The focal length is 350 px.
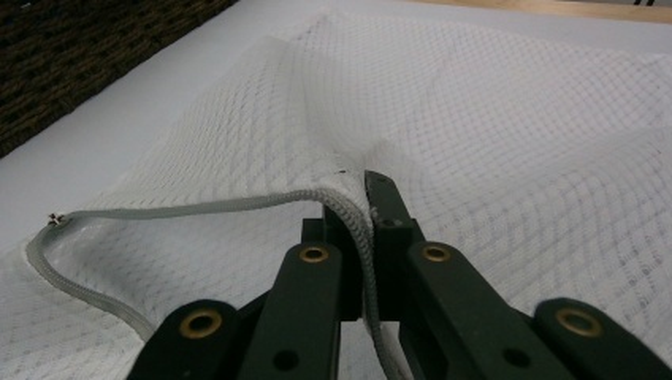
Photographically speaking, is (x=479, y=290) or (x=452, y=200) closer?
(x=479, y=290)

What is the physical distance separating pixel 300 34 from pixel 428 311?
0.296m

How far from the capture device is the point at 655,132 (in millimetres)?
191

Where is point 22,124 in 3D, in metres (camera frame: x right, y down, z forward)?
(-0.217, -0.047, 0.238)

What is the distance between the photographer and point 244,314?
0.208 ft

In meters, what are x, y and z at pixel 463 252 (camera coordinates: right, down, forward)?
(0.054, 0.026, 0.144)

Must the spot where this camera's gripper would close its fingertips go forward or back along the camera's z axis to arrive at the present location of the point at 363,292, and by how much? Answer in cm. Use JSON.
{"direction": "back", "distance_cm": 2.8}

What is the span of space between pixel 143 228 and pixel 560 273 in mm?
187

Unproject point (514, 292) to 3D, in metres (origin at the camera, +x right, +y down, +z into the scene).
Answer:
(0.068, 0.039, 0.130)

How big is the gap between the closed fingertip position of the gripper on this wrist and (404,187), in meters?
0.073

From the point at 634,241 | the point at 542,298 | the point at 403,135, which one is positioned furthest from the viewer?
the point at 403,135

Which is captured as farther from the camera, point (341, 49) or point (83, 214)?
point (341, 49)

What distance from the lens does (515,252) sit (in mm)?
144

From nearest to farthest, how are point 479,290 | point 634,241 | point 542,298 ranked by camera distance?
point 479,290 < point 542,298 < point 634,241

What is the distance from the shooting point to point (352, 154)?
0.623 feet

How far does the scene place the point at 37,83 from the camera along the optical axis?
0.240 metres

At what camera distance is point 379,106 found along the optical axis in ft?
0.762

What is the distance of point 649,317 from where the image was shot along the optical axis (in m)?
0.120

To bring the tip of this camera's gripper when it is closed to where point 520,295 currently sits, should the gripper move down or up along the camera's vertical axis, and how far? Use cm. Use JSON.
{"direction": "down", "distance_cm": 3.1}

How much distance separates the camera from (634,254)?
0.486 ft

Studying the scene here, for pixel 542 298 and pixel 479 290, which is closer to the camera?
pixel 479 290

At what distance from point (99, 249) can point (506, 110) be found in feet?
0.796

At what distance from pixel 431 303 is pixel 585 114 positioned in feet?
0.693

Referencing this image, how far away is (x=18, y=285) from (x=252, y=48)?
227 millimetres

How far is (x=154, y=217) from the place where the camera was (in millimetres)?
159

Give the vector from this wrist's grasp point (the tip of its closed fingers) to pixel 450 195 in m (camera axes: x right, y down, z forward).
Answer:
(0.050, -0.006, 0.061)
